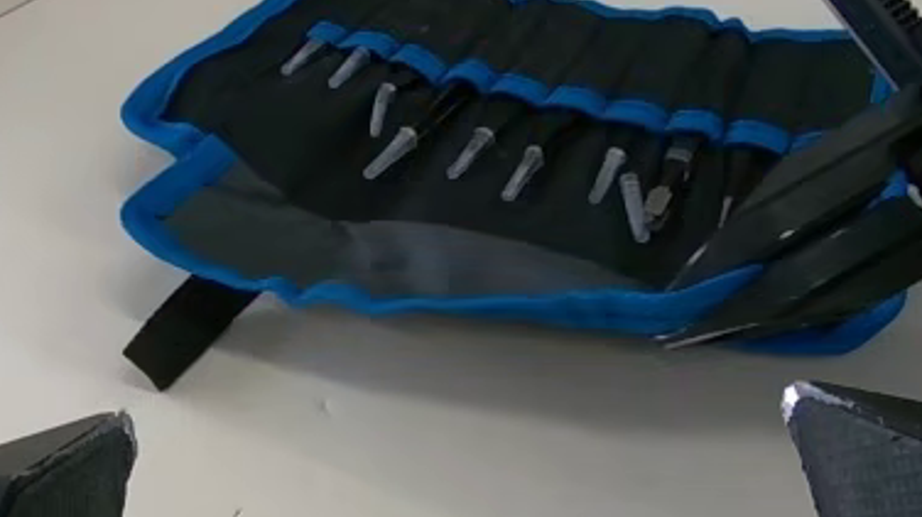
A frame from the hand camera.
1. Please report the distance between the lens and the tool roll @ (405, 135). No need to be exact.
27 cm from the camera.
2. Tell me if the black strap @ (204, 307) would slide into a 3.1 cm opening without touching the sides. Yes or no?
Yes
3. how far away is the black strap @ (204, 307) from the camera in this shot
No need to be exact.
It's 23 cm away.
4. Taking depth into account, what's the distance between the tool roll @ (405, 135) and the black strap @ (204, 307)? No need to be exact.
Just about 8 cm.
